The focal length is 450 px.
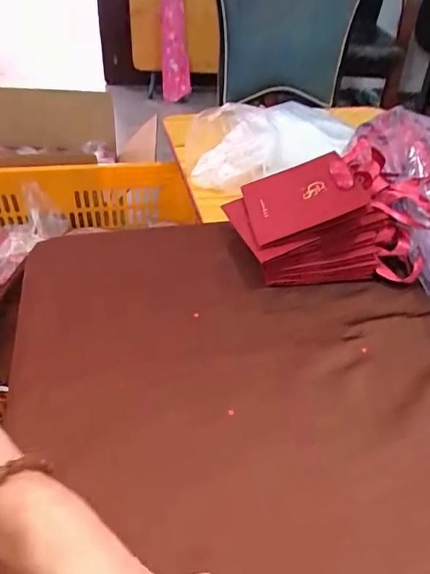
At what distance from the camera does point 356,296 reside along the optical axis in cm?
56.3

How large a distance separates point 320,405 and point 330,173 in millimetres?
296

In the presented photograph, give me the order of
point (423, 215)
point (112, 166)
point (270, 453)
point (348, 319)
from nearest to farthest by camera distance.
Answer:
point (270, 453) < point (348, 319) < point (423, 215) < point (112, 166)

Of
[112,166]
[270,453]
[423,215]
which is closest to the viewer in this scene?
[270,453]

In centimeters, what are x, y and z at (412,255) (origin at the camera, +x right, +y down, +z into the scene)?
(25.6, -4.0, 58.8)

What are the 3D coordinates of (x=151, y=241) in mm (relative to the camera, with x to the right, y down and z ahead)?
(-85, -61, 611)

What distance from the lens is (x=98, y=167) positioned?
102.4 centimetres

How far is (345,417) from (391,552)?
0.385ft

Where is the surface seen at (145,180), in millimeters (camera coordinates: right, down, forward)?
(-166, -255, 1088)

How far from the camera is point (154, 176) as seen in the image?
3.545ft

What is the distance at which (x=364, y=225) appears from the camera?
55.7cm

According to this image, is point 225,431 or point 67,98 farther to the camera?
point 67,98

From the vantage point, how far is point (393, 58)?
79.88 inches

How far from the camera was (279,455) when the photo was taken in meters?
0.420

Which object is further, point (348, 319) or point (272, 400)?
point (348, 319)

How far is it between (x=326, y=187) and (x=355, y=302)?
5.89 inches

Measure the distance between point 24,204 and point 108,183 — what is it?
20.6cm

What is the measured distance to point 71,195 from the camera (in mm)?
1071

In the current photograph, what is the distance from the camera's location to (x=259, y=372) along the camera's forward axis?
0.462 m

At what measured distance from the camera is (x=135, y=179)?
107.3cm

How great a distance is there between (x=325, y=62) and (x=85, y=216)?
818mm

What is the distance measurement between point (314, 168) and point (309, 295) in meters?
0.172
